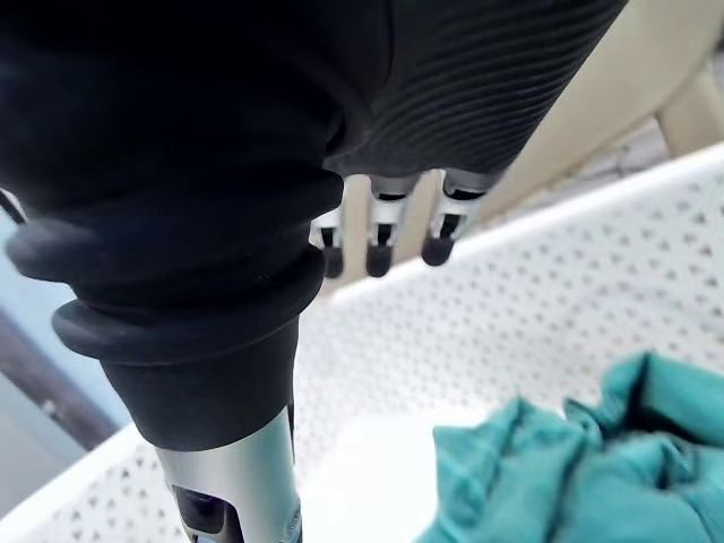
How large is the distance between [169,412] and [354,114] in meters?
0.06

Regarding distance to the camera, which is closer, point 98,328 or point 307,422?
point 98,328

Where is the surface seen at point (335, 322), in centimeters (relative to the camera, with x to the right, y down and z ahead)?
(-1.6, 3.6, 33.0)

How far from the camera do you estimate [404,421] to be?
0.959ft

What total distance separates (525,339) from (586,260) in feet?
0.22

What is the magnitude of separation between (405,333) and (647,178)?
184mm

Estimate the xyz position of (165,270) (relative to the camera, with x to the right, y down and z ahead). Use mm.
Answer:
(-27, -2, 49)

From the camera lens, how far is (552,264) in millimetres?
209

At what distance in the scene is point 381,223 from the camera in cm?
14.9

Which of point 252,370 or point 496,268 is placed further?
point 496,268

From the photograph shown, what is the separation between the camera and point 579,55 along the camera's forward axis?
0.07 meters

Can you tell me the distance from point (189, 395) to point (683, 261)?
231 millimetres

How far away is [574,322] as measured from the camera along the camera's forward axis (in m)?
0.21

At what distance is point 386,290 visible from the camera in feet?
0.94

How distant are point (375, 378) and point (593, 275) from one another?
0.653ft

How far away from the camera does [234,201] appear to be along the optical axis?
1.92 inches

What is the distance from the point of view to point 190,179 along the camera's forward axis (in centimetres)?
4.6

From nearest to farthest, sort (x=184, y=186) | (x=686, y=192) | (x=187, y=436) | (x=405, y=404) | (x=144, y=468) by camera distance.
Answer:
(x=184, y=186), (x=187, y=436), (x=686, y=192), (x=144, y=468), (x=405, y=404)

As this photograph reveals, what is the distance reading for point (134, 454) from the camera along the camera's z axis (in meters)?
0.22

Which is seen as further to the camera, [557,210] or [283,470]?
[557,210]

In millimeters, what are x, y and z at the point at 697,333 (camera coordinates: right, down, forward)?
(185, 25, 181)

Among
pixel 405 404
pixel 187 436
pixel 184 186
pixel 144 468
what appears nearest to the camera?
pixel 184 186

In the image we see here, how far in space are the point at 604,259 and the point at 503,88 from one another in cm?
16.8
